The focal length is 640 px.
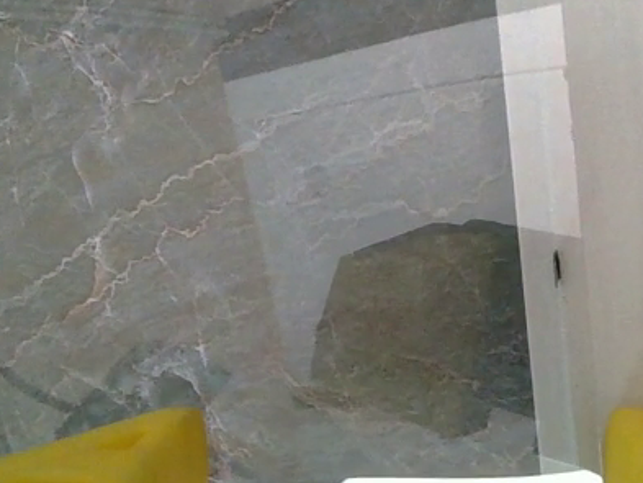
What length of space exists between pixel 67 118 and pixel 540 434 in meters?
0.116

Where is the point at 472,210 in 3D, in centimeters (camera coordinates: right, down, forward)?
(2.8, -0.6, 11.6)

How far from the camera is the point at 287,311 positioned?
13.3cm

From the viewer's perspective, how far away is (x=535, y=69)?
0.333 feet

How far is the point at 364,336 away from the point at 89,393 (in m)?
0.067

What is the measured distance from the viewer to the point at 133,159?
138 mm

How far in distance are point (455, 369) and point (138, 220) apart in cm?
7.3

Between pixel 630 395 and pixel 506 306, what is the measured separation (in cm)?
2.9

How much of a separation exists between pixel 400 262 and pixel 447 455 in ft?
0.131

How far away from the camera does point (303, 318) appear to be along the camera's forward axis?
0.132 metres

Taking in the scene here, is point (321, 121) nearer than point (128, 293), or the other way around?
point (321, 121)

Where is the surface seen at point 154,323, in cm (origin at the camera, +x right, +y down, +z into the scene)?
(-3.5, 1.7, 14.4)

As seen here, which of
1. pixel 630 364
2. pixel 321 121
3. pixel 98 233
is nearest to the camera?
pixel 630 364

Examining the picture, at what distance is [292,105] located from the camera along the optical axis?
0.124 metres

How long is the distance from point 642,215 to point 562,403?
0.123 feet

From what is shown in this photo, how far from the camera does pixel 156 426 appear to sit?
8.8 cm

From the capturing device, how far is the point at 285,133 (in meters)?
0.126

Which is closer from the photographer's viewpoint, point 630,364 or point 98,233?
point 630,364

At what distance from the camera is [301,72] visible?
122 mm

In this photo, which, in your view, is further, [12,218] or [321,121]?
[12,218]

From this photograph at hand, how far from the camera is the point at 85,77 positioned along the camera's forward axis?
0.138 meters

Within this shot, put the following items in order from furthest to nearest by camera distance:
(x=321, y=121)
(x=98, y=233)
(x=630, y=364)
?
(x=98, y=233) → (x=321, y=121) → (x=630, y=364)

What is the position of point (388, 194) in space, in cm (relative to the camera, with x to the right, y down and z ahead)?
(1.3, -0.9, 12.1)
